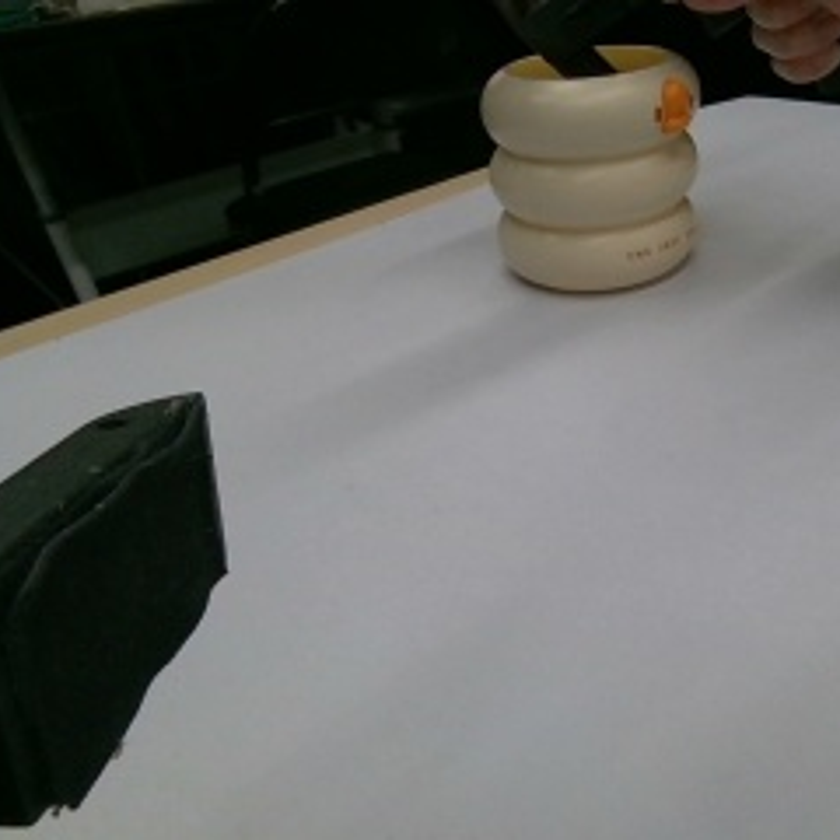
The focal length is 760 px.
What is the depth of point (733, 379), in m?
0.305
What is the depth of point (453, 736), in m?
0.183
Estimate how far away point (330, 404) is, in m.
0.317
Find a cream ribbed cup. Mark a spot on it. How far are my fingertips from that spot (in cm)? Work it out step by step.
Where the fingertips would meet: at (603, 433), depth: about 11.2 cm
Cream ribbed cup: at (593, 155), depth: about 33.7 cm
Ahead = object depth - fingertip depth = 33.7 - 11.2 = 22.5 cm
Right of the fingertips: about 1.6 cm
Down from the fingertips: about -12.0 cm
Straight-line distance = sqrt(ahead^2 + right^2 + down^2) = sqrt(22.5^2 + 1.6^2 + (-12.0)^2) = 25.6 cm
